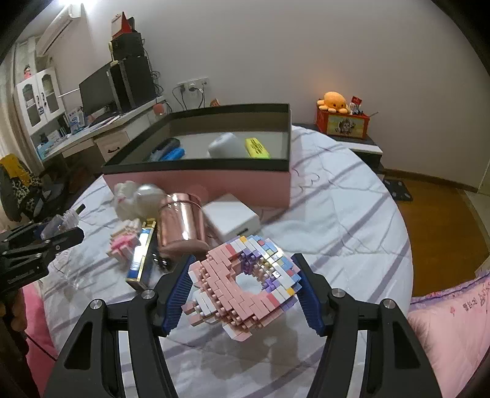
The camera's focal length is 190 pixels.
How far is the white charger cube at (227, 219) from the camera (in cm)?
17.7
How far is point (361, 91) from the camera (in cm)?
90.0
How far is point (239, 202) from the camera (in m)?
0.19
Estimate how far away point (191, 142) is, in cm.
35.4
